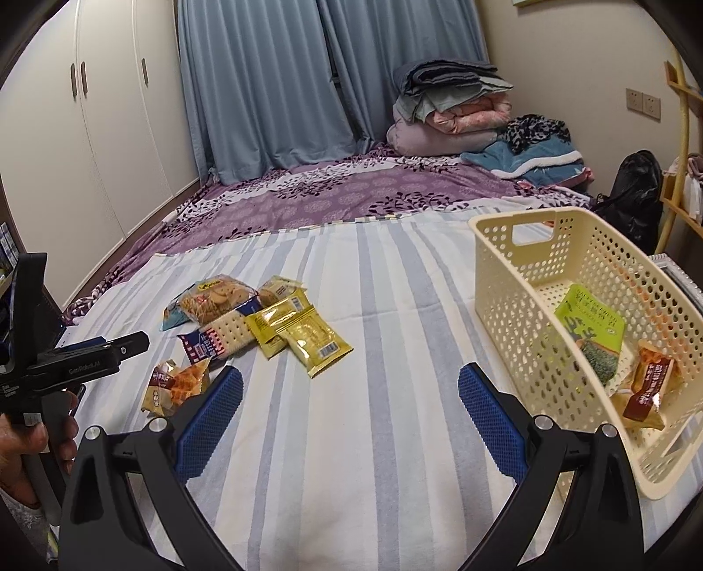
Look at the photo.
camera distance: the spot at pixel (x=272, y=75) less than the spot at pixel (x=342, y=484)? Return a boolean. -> False
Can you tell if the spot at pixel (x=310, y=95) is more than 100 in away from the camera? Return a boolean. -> False
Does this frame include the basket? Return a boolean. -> True
